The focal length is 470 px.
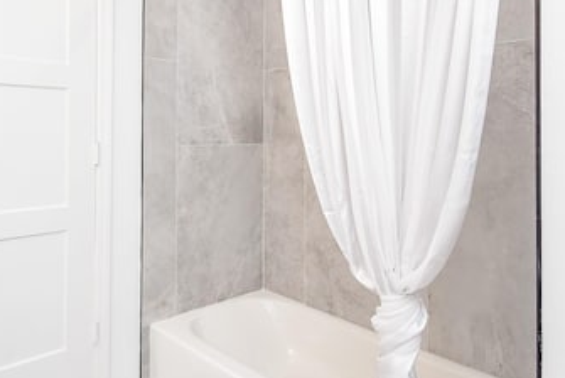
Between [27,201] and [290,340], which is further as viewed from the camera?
[290,340]

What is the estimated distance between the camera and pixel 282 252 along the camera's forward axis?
260 cm

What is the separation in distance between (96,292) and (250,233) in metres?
0.91

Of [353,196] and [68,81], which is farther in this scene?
[68,81]

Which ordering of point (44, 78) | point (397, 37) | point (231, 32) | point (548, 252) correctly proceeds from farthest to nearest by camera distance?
point (231, 32)
point (44, 78)
point (397, 37)
point (548, 252)

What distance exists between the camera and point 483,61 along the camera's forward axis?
3.35ft

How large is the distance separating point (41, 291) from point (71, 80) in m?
0.85

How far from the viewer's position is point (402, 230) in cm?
118

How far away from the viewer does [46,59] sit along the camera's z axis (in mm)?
1653

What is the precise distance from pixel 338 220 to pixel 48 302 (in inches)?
49.0

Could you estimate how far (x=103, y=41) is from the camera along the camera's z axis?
5.92 ft

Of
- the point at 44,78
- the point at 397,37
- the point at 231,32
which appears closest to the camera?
the point at 397,37

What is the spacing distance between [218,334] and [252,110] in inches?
45.1

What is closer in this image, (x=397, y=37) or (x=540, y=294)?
(x=540, y=294)

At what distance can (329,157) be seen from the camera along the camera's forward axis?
126 centimetres

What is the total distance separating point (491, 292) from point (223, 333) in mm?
1159

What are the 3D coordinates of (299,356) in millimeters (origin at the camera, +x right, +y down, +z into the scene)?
(54, 799, 2446)

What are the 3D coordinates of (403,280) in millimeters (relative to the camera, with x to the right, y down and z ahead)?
(266, 204, 1194)

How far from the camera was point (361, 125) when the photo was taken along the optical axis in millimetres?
1194

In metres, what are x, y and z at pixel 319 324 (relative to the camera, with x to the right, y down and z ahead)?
(0.15, 0.63, 2.39)

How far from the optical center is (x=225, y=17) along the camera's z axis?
2.28 metres

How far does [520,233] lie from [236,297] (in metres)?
1.33

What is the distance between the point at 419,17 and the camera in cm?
108
